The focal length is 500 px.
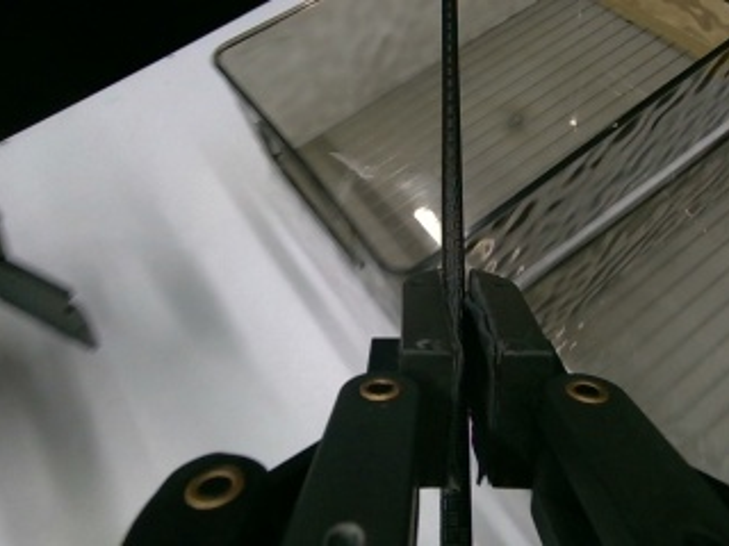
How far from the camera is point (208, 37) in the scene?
14.91 inches

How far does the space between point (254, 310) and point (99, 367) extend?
0.084 metres

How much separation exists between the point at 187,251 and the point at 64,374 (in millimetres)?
87

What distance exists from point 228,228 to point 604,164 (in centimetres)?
19.9

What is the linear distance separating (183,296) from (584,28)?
295 mm

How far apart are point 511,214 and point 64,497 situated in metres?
0.232

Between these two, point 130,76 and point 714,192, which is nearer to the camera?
point 714,192

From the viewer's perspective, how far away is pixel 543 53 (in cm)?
30.4

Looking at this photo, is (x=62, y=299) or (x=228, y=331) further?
(x=228, y=331)

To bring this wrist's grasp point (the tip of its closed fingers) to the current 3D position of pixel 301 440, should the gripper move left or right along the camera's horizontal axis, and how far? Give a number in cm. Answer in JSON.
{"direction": "left", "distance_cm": 4.5}

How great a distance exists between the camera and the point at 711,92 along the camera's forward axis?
21.1cm

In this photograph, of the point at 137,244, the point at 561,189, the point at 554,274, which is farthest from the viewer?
the point at 137,244

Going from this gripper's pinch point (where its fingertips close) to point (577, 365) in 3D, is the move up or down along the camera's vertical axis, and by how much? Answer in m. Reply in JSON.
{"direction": "down", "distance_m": 0.034}

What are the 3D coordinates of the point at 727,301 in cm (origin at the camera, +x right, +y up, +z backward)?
(16.5, -1.3, -21.0)

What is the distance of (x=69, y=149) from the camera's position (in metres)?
0.348

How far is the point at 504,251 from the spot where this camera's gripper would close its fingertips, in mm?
93

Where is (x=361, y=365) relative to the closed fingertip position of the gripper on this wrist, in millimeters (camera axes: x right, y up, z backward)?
(-19, -36, -121)

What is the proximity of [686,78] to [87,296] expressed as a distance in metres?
0.310

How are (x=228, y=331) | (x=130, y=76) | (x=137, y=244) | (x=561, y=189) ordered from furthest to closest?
(x=130, y=76), (x=137, y=244), (x=228, y=331), (x=561, y=189)

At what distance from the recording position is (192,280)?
0.907 feet

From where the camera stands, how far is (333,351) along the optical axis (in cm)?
23.9

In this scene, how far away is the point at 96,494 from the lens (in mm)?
231

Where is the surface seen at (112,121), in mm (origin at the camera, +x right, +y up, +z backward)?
(-171, 104, -353)

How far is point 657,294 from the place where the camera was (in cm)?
21.9

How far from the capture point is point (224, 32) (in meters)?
0.378

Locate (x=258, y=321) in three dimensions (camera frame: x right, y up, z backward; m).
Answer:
(-0.053, -0.025, -0.256)

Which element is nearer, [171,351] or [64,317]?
[64,317]
